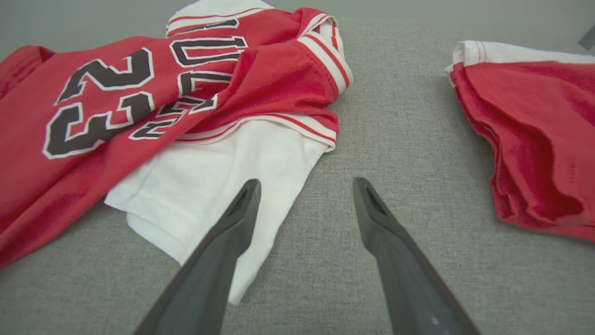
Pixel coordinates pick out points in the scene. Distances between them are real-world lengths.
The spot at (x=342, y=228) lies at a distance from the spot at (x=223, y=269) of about 0.10 meters.
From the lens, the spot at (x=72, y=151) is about 0.15 meters away.
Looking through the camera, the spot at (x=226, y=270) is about 0.07 meters away.
